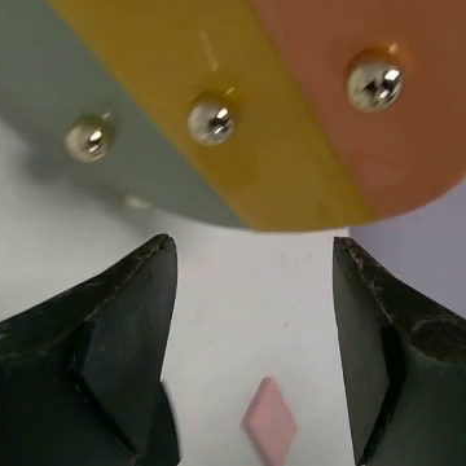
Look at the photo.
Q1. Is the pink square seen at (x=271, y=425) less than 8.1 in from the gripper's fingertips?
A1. no

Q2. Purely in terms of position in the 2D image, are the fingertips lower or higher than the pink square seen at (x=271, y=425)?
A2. higher

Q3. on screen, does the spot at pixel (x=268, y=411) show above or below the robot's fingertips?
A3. below

